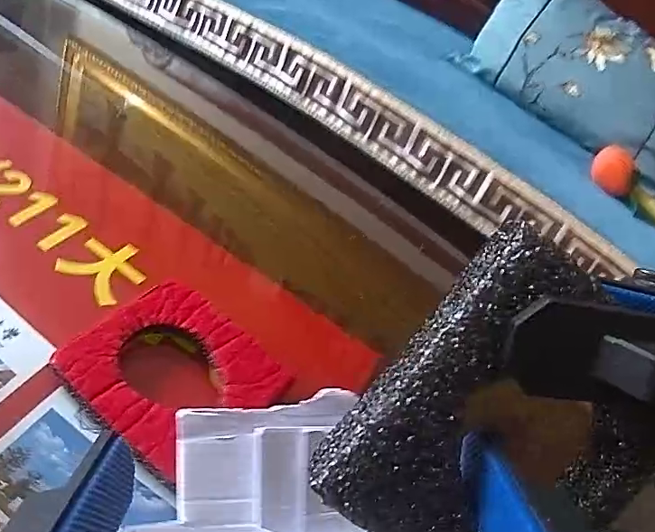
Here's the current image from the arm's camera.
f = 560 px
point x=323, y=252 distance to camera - 28cm
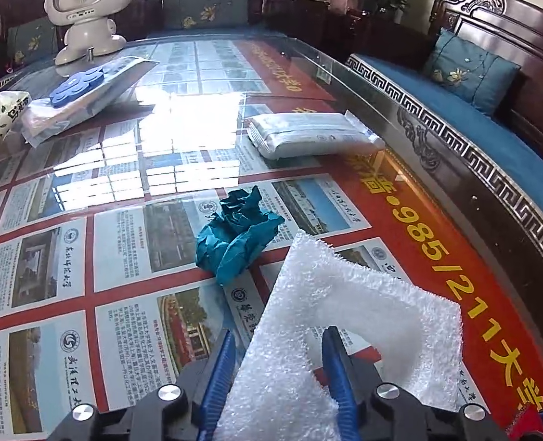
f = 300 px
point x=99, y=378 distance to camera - 12cm
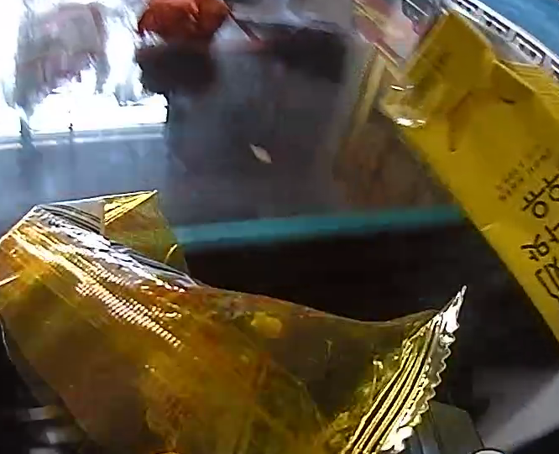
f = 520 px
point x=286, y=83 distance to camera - 30cm
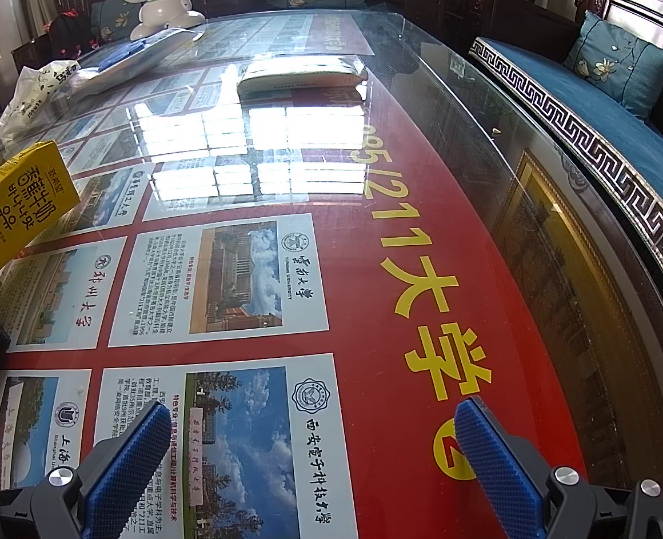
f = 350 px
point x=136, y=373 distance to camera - 12cm
